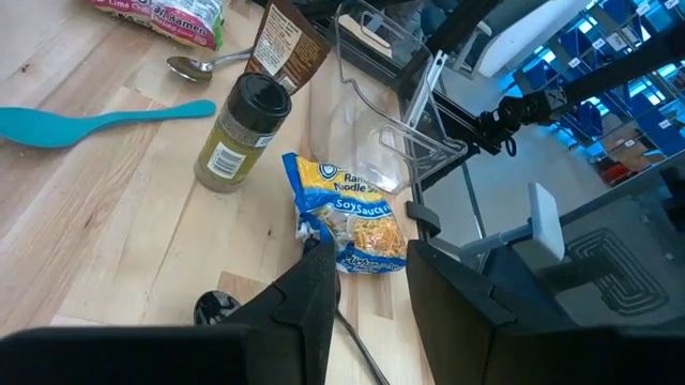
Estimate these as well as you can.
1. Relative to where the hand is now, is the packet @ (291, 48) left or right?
left
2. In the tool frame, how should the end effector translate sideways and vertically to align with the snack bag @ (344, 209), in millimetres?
left 12 and down 70
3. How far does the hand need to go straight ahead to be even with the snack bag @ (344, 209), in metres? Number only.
0.213
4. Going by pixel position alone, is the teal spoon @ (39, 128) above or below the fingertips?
above
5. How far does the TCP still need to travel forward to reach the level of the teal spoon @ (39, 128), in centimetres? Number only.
14.9
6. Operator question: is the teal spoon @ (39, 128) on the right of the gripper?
no
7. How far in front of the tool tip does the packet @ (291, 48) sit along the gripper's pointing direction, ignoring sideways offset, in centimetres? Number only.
28.7
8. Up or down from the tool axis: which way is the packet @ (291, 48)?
up
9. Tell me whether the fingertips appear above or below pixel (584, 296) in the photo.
above
